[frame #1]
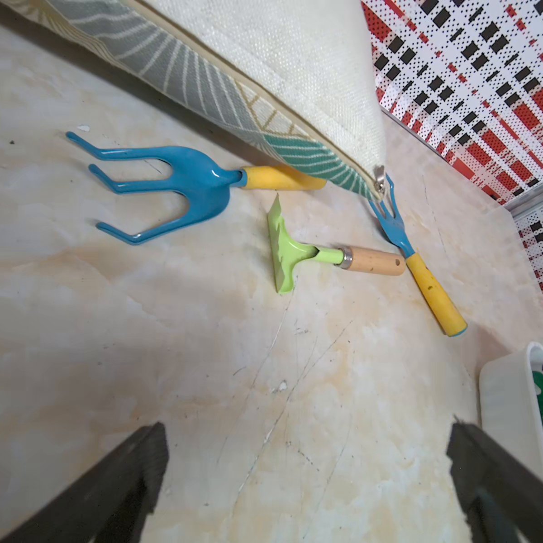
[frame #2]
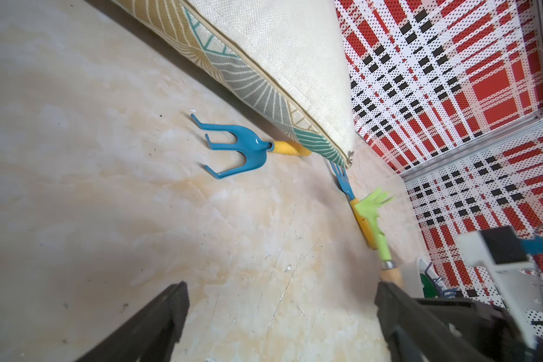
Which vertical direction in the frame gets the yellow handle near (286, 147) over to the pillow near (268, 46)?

up

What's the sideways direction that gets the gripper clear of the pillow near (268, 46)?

right

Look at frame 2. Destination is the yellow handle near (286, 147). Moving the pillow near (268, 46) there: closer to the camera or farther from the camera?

farther

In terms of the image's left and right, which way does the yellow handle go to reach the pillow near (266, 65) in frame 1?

left

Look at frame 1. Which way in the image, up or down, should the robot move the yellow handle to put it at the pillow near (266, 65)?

up

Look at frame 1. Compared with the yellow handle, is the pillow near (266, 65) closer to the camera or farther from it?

closer

